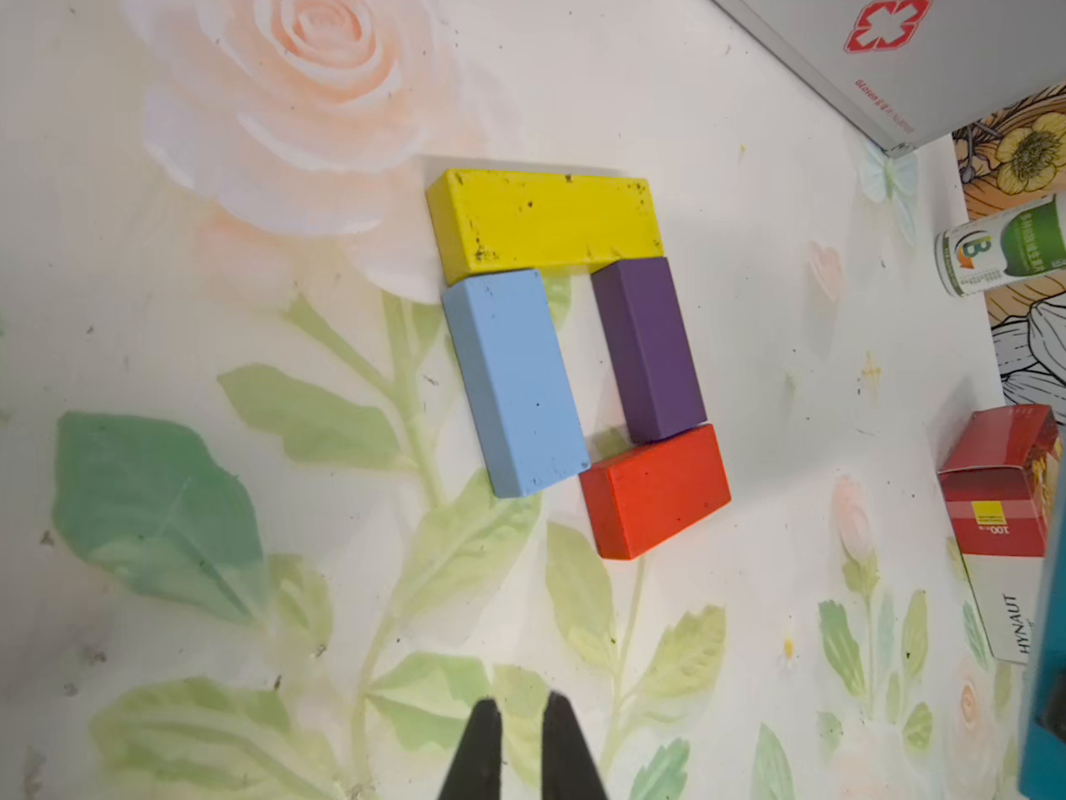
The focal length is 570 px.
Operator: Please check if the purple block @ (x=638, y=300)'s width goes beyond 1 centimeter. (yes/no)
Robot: yes
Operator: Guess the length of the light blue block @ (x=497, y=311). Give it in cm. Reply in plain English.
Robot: 6.1 centimeters.
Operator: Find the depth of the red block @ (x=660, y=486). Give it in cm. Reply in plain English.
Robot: About 19.6 centimeters.
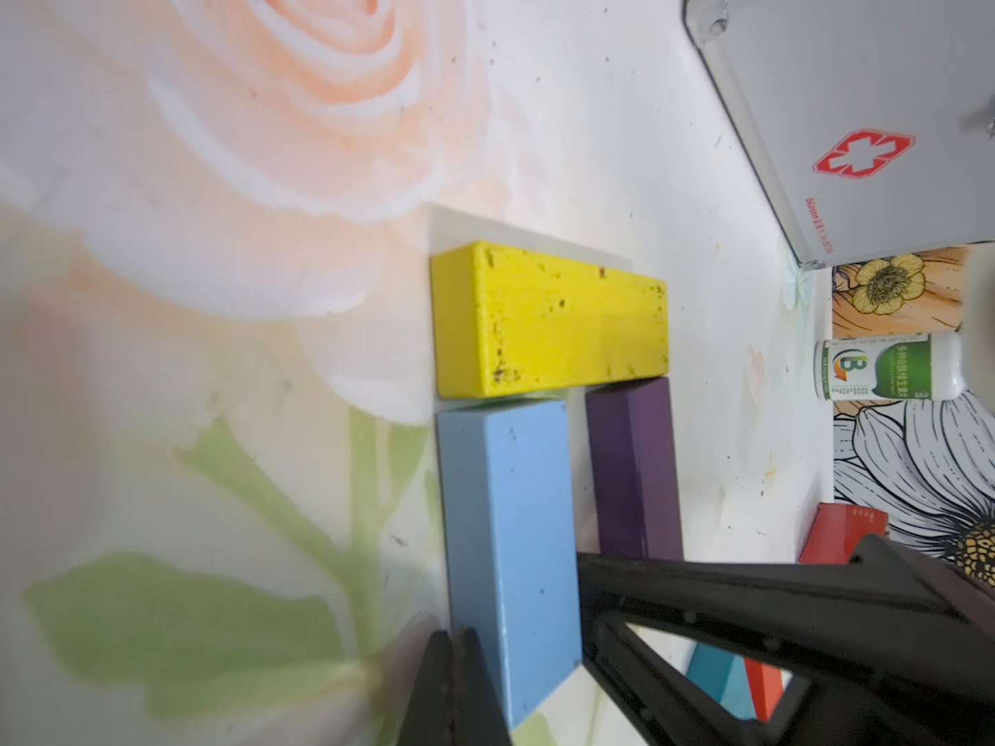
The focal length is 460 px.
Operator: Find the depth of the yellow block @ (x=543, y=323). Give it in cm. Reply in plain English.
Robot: About 10.2 centimeters.
